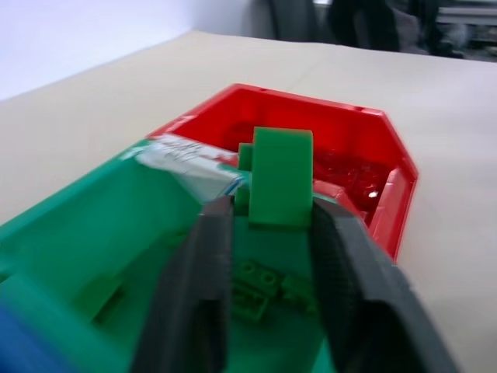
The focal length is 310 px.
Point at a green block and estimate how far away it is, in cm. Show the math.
Location: (280, 178)
Edges: (279, 225), (284, 129)
Size in the image = √((284 − 279)² + (225 − 129)²) = 96 px
Physical size ≈ 3.1 cm
Distance = focal length × physical size / size in the image = 310 × 3.1 / 96 = 10.0 cm
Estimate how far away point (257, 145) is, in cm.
9.7
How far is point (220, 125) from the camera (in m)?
0.280
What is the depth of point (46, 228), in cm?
16.2
